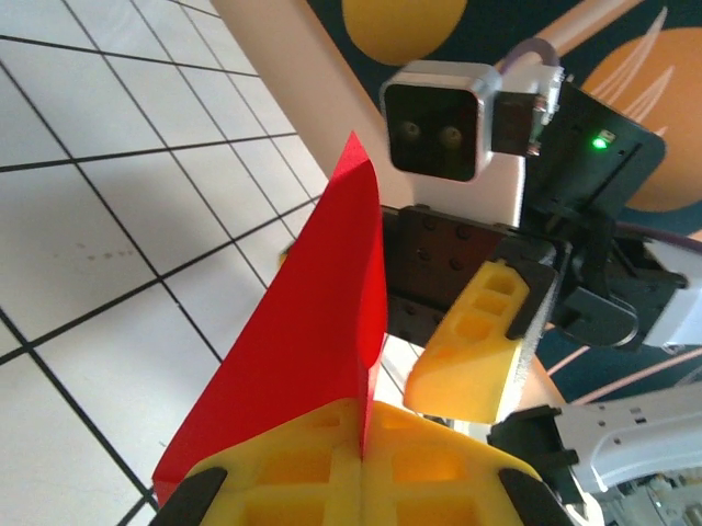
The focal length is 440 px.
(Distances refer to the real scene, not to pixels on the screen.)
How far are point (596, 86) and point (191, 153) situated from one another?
52.9cm

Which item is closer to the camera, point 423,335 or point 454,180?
point 454,180

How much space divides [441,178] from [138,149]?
281mm

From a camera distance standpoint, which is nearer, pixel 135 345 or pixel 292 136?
pixel 135 345

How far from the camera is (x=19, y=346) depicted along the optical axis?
0.710 feet

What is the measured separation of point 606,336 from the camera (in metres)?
0.252

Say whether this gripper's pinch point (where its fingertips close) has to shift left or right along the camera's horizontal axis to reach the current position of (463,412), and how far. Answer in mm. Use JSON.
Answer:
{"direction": "right", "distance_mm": 36}

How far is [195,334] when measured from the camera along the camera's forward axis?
12.27 inches

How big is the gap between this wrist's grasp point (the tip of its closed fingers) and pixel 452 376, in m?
0.051

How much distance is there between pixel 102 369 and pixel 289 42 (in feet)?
1.930

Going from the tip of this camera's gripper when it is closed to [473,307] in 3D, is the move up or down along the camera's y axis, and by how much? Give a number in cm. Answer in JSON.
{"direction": "up", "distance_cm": 2.0}

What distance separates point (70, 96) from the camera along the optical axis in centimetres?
32.4

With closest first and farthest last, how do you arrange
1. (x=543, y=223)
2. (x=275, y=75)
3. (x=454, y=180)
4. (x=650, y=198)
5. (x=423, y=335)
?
(x=454, y=180), (x=423, y=335), (x=543, y=223), (x=650, y=198), (x=275, y=75)

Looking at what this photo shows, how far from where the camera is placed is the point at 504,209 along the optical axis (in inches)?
7.52

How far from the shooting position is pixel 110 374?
247 mm

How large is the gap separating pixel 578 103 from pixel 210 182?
1.045 feet

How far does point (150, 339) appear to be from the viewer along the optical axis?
280 millimetres

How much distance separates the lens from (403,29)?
0.626m

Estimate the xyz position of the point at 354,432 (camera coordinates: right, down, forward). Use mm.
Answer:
(1, 29, 75)

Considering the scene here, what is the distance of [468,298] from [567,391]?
0.682 meters

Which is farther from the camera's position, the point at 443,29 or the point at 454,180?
the point at 443,29

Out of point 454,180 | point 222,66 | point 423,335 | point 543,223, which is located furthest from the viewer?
point 222,66

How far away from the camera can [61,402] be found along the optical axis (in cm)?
21.9

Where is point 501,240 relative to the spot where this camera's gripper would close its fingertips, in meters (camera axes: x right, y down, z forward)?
(0.062, -0.045, 0.085)

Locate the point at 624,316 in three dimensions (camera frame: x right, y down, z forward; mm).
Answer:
(157, 29, 244)

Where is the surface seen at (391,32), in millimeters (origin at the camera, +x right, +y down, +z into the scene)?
(61, -341, 631)

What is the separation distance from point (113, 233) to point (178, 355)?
95mm
